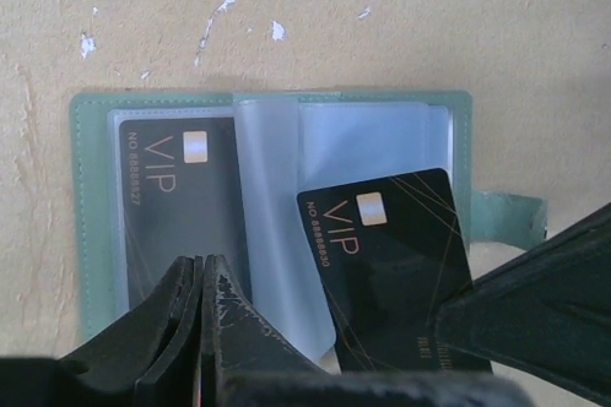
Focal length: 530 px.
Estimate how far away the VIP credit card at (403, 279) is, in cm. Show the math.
Real size ≈ 4.8 cm
Endpoints: (327, 296), (467, 266)
Size in the image = √((467 − 327)² + (296 − 266)²) = 143 px
Distance from the camera = focal length × real size ÷ size in the image = 530 × 4.8 ÷ 143 = 17.8 cm
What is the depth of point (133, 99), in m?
0.190
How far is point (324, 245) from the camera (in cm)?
18.6
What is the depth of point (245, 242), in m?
0.192
